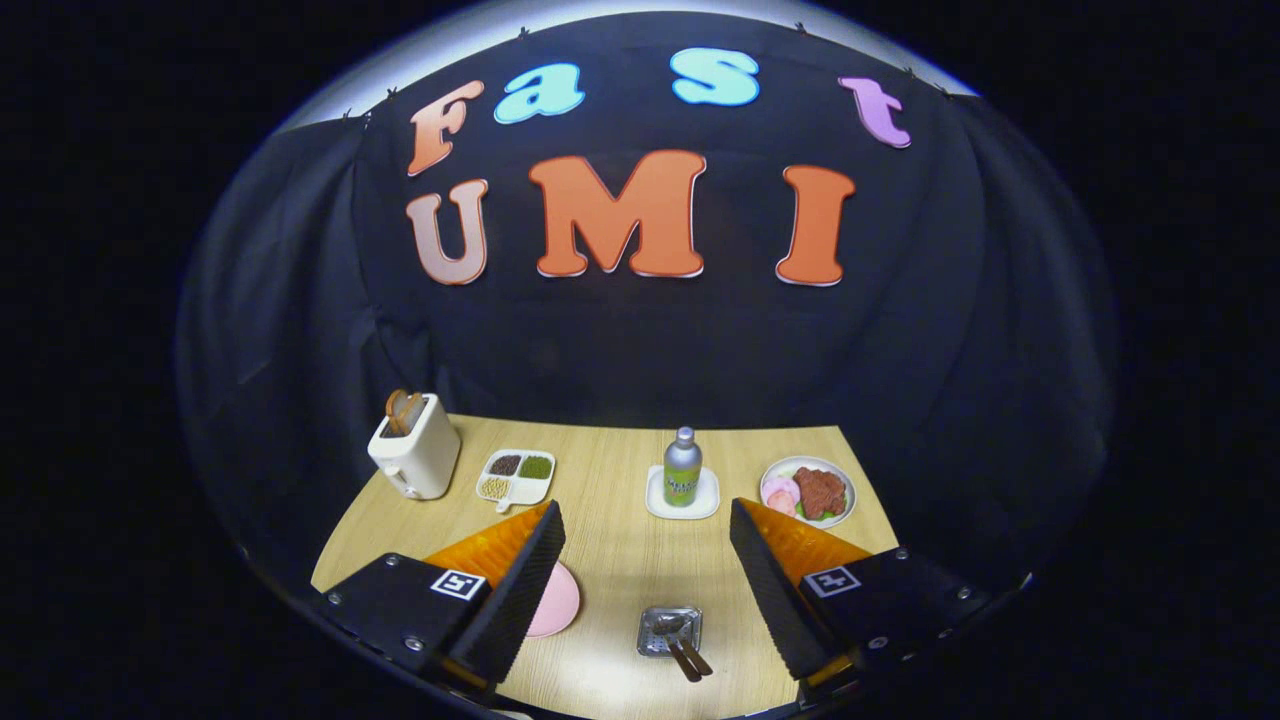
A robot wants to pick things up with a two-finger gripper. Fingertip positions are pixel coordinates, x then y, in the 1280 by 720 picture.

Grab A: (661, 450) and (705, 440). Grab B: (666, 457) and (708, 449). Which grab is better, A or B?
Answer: A

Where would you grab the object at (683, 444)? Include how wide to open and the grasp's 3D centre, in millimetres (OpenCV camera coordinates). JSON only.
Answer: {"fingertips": [[663, 450], [705, 443]], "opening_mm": 65, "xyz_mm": [55, 124, 471]}

